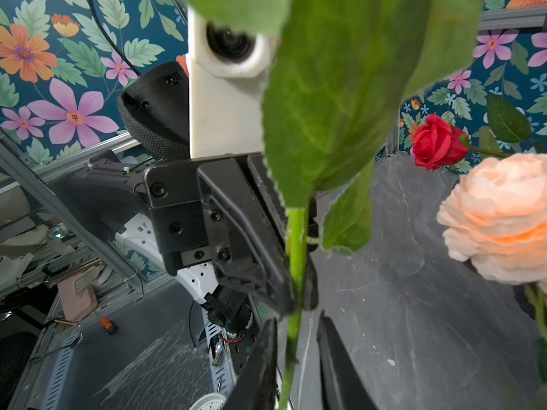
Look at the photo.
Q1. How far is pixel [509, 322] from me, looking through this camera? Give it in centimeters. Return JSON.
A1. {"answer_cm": 39.4}

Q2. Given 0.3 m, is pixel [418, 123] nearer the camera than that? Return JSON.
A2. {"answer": false}

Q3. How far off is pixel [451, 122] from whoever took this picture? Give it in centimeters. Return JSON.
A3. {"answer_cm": 63.2}

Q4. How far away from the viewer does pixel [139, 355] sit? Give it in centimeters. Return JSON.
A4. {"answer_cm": 59.0}

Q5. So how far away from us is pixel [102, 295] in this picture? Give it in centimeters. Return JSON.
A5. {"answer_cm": 78.6}

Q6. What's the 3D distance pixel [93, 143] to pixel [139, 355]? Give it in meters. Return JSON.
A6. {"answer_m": 0.488}

